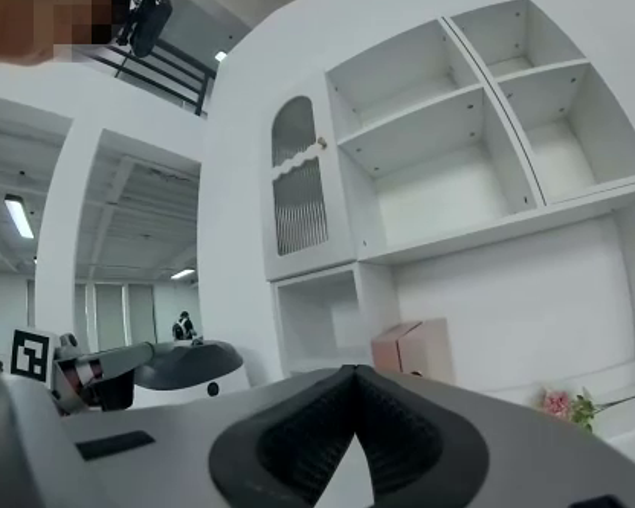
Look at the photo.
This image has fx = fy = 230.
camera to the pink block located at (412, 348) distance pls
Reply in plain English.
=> Relative to the camera, the pink block located at (412, 348) sits at a depth of 41.0cm.
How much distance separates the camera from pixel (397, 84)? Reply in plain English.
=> The range from the camera to pixel (397, 84) is 68.8cm.
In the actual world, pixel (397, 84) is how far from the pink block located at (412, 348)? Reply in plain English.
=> Measured in 3D, the distance from pixel (397, 84) to the pink block located at (412, 348) is 86.0cm.
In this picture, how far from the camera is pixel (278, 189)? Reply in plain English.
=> Pixel (278, 189) sits 69.1cm from the camera.
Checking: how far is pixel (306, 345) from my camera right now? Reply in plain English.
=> From the viewpoint of this photo, pixel (306, 345) is 70.3cm away.
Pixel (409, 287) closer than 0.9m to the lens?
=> yes
